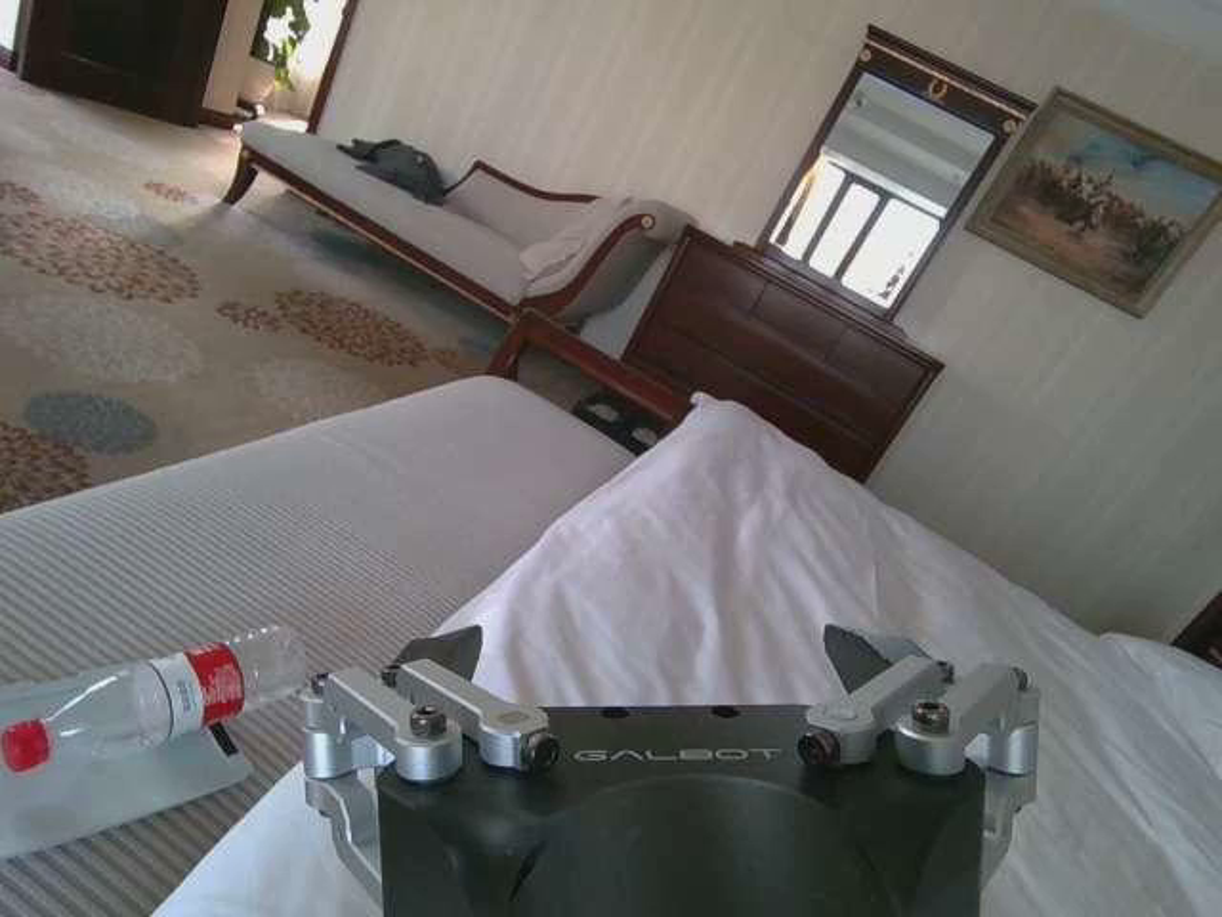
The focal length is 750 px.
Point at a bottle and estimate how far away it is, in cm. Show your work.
Pixel: (138, 705)
Edge pixels: (142, 662), (162, 742)
Apparent size = √((162 − 142)² + (742 − 662)²) = 82 px
True size ≈ 6.2 cm
Distance from the camera = focal length × true size ÷ apparent size = 750 × 6.2 ÷ 82 = 56.7 cm
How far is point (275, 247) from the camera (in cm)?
314.2
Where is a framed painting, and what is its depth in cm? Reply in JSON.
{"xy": [1096, 199], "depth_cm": 305.9}
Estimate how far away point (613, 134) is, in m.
3.55
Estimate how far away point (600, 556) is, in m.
0.85
